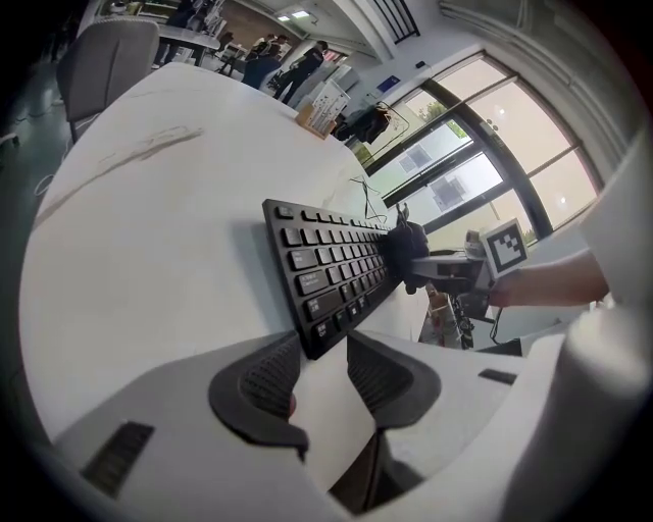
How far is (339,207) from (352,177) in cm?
21.1

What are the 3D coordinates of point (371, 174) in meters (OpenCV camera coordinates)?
(0.993, -1.702, 2.848)

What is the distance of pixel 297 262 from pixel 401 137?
3.558m

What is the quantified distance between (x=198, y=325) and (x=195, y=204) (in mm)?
86

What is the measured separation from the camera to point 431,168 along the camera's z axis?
7.005ft

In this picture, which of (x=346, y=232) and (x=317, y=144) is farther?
(x=317, y=144)

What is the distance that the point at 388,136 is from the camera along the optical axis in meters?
2.457

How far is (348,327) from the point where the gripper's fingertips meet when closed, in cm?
2.4

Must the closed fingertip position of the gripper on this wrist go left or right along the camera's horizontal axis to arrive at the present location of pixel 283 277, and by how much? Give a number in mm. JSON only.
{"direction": "left", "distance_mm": 36}

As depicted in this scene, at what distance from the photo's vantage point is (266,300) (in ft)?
0.340

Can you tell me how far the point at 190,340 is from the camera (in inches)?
2.42

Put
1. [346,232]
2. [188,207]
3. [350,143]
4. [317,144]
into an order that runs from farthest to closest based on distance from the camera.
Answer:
[350,143], [317,144], [346,232], [188,207]

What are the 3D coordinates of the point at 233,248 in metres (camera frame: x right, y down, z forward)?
(-0.065, -0.007, 0.102)

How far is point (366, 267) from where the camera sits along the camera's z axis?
18.5 centimetres

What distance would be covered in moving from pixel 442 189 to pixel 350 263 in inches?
118.48

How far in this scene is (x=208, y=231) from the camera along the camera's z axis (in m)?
0.093

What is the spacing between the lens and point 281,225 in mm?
115

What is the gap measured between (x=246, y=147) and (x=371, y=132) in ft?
11.002

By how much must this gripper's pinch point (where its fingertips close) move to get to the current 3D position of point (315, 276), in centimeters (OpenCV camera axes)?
(-1.4, -3.9, 0.9)

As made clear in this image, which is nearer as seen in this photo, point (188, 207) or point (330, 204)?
point (188, 207)

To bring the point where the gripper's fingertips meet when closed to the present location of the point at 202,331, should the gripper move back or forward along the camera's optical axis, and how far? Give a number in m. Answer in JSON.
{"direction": "back", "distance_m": 0.042}

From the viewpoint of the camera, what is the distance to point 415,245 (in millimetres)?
250

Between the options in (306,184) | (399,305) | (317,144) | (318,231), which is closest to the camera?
(318,231)

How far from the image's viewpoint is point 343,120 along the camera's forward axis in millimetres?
2548

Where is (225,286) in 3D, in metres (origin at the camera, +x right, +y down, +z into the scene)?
(-0.062, 0.019, 0.088)

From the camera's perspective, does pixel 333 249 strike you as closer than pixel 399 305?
Yes

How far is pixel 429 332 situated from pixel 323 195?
7.468 feet
